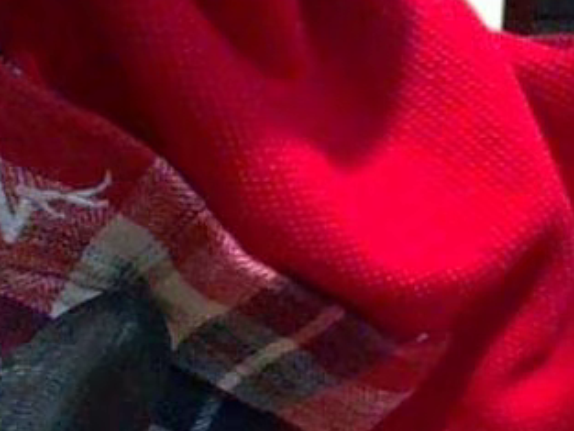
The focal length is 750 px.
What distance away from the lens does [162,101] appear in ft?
0.29

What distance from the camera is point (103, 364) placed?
0.08 m

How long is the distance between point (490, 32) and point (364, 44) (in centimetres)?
1.8

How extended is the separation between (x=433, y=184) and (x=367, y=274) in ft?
0.05

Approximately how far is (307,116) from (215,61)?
0.52 inches

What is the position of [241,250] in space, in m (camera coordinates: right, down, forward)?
(-0.005, 0.004, 0.092)

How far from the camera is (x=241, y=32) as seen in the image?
0.09 m

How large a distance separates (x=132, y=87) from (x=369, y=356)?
0.04 m

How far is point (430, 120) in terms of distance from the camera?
0.10 metres

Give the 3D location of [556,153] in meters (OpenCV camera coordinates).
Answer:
(0.039, -0.009, 0.107)

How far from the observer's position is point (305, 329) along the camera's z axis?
0.321 ft

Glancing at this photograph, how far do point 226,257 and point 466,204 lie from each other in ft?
0.10

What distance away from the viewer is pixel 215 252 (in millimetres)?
92

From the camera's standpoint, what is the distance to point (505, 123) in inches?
3.82

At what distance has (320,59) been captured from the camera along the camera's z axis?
96 mm

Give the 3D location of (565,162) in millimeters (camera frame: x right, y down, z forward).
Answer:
(40, -8, 106)

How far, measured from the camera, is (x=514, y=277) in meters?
0.10

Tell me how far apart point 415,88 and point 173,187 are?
0.03 m
